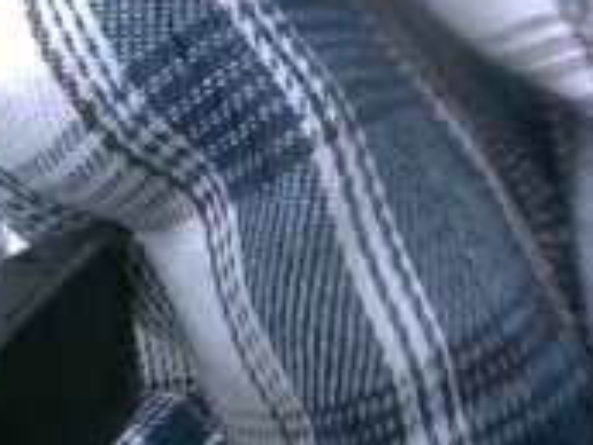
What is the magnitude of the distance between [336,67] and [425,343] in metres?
0.031

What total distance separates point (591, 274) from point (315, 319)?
0.033m

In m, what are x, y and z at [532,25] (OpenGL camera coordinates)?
(0.027, 0.022, -0.081)

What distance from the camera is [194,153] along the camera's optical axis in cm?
8.1

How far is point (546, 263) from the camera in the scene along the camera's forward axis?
0.276 feet

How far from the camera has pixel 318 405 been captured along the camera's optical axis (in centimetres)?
8.0

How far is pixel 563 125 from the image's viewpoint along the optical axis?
0.282 ft

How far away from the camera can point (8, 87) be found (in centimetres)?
8.5

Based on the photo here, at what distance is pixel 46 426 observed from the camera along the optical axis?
0.251 feet

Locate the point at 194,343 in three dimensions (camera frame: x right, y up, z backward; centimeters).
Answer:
(-1.1, -1.4, -8.7)

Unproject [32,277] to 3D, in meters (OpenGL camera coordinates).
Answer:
(-0.026, -0.005, -0.079)

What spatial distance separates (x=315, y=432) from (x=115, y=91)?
41mm

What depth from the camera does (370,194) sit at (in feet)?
0.255

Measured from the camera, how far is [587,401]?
79 mm

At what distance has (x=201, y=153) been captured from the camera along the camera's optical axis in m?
0.081

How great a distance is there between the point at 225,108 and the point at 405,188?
0.020 metres
